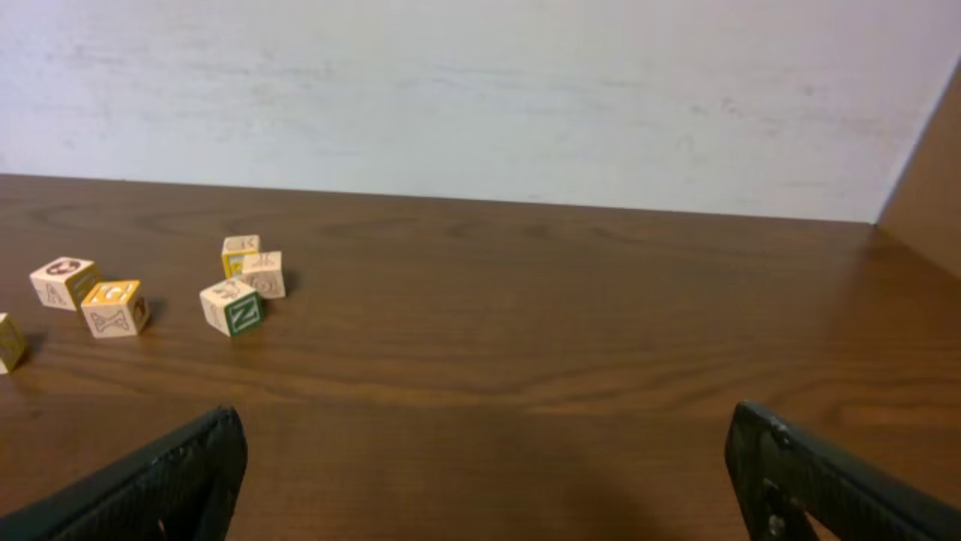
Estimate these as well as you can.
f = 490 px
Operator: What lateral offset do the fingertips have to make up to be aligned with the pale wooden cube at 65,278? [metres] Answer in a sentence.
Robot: The side offset from the fingertips to the pale wooden cube at 65,278 works out to 0.31 m left.
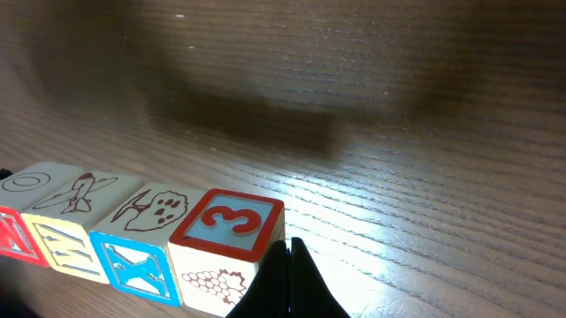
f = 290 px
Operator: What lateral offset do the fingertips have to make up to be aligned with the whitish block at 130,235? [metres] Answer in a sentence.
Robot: The side offset from the fingertips to the whitish block at 130,235 works out to 0.05 m left.
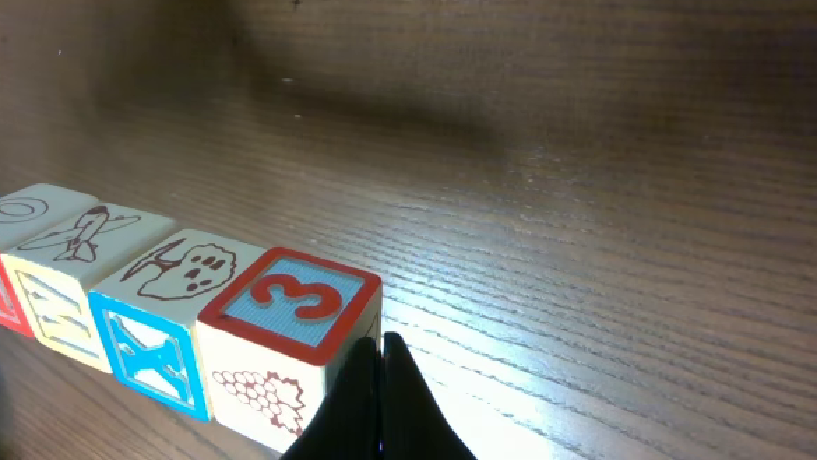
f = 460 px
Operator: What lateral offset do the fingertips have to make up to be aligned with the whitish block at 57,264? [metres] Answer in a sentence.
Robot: The side offset from the fingertips to the whitish block at 57,264 works out to 0.08 m left.
